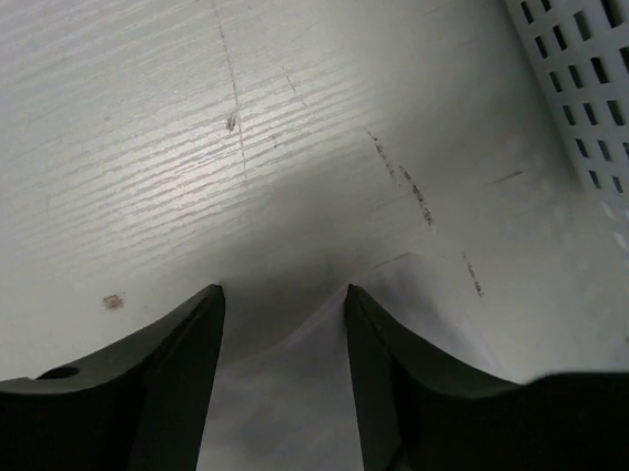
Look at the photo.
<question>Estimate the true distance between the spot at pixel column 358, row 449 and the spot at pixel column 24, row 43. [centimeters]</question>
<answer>Roughly 17.7 cm.</answer>
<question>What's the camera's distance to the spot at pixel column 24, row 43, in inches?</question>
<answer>Close to 5.3 in.</answer>
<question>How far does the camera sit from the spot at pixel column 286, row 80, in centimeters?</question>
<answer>Roughly 14.1 cm.</answer>
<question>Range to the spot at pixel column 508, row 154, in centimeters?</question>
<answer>It's 14.9 cm away.</answer>
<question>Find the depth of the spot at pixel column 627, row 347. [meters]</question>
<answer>The camera is 0.161 m from the spot at pixel column 627, row 347.</answer>
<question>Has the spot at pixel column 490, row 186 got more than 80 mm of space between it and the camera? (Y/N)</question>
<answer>Y.</answer>
